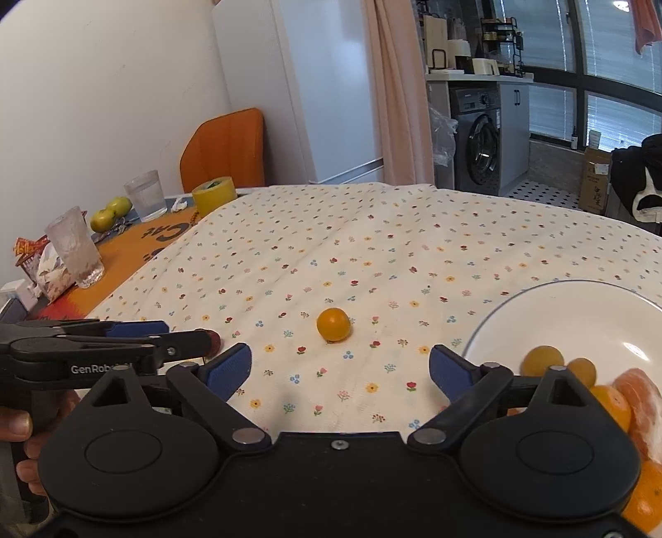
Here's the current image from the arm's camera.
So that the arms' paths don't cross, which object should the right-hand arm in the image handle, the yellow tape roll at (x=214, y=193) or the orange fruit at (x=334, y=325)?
The orange fruit.
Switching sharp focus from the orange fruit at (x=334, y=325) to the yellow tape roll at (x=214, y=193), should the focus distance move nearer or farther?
Farther.
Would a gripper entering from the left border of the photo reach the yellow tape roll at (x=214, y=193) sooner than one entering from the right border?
Yes.
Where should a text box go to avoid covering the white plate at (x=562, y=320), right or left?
Left.
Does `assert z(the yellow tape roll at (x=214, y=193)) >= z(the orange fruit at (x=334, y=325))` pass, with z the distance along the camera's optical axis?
Yes.
